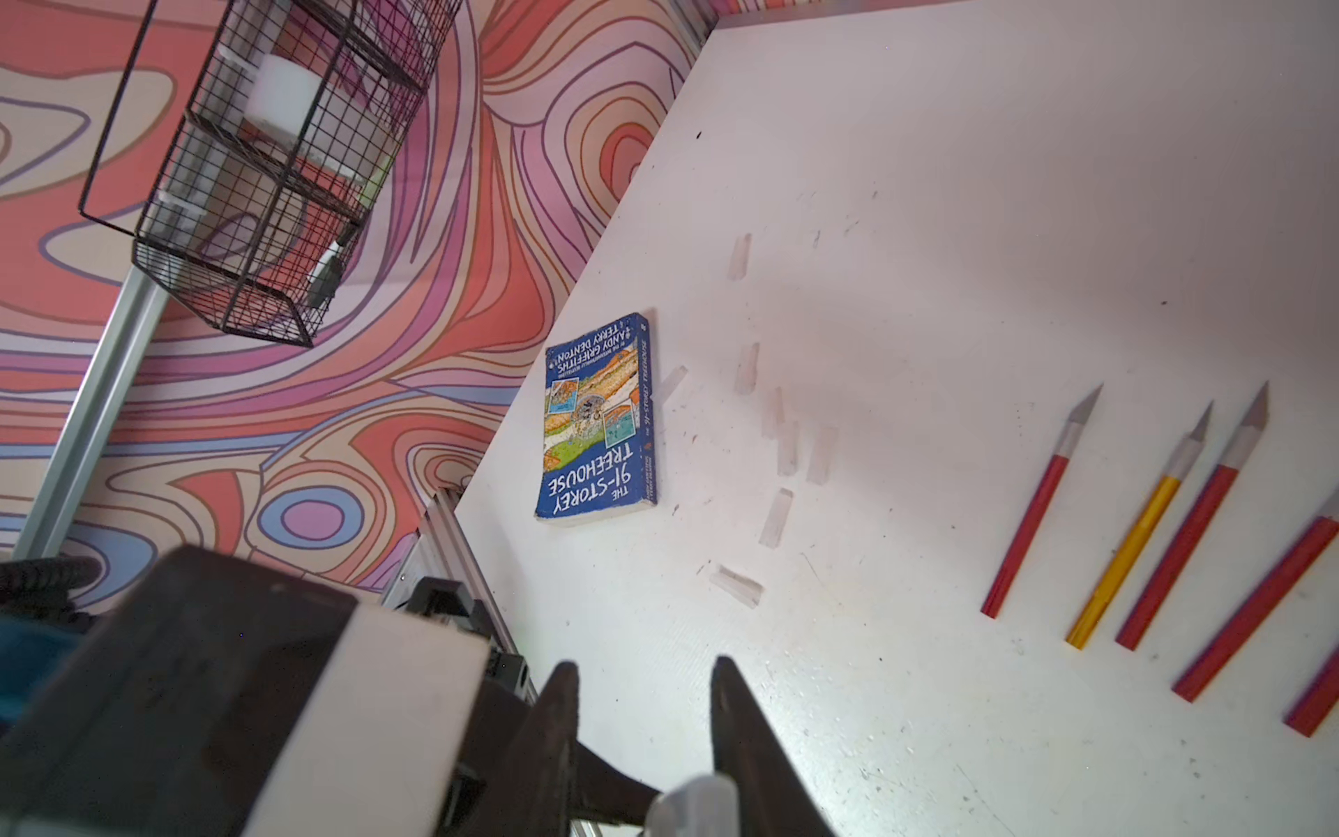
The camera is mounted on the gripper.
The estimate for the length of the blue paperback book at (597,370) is 0.200m.
